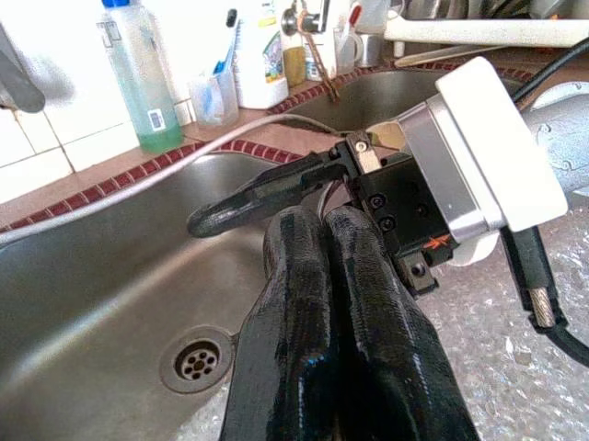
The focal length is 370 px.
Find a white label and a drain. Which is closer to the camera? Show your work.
White label: at (156, 118), depth: about 49.1 cm
Drain: at (197, 360), depth: about 43.5 cm
Depths: 43.5 < 49.1
Answer: drain
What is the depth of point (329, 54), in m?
0.714
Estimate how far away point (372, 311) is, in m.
0.062
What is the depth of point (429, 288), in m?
0.159
